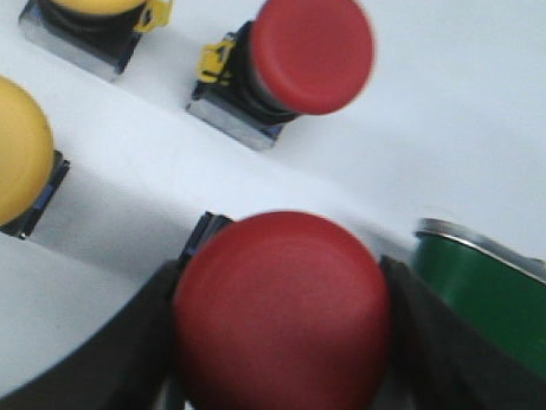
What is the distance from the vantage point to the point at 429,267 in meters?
0.188

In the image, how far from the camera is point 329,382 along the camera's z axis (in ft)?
0.317

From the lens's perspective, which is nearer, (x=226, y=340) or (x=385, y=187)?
(x=226, y=340)

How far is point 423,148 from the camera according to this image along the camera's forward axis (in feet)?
0.868

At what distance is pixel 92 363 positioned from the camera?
0.076 meters

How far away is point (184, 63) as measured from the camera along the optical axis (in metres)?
0.230

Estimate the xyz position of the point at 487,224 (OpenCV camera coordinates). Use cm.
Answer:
(10.1, 0.9, 27.4)

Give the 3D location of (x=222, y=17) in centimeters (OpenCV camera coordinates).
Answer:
(-2.1, -7.7, 23.6)

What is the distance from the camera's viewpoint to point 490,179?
0.276m

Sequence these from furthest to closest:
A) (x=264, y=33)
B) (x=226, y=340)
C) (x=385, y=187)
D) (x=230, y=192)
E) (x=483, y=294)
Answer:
(x=385, y=187) → (x=230, y=192) → (x=483, y=294) → (x=264, y=33) → (x=226, y=340)

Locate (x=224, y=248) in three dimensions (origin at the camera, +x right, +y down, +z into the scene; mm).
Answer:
(-8, 7, 101)

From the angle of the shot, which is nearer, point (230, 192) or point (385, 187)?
point (230, 192)

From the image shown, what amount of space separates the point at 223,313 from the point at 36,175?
0.230 ft

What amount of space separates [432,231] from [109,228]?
4.57 inches

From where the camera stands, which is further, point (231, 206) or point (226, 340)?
point (231, 206)

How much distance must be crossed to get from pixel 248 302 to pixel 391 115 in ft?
0.595

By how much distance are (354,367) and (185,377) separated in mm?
27

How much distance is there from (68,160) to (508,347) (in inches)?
6.45

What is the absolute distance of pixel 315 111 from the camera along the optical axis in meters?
0.169

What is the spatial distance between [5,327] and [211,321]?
0.455 ft

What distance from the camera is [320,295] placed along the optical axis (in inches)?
3.89

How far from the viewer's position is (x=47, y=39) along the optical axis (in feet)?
0.657

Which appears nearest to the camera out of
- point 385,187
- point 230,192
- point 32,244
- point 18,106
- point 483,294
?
point 18,106
